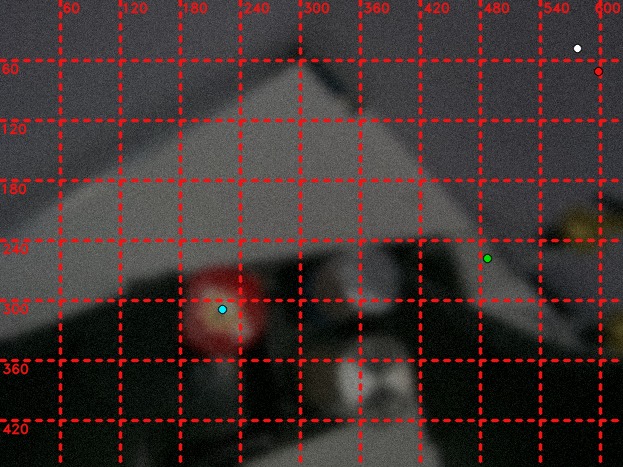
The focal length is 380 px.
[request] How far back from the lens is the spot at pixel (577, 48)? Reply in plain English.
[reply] 40cm from the camera.
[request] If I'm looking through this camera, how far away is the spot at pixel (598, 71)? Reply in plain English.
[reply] Roughly 40cm.
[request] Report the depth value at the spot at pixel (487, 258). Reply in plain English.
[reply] About 32cm from the camera.
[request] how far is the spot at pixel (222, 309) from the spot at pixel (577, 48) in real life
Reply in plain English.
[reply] That's roughly 44cm.
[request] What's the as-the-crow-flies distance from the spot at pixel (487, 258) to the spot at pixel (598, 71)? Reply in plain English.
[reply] About 26cm.
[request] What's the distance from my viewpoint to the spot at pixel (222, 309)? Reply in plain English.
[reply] Approximately 28cm.
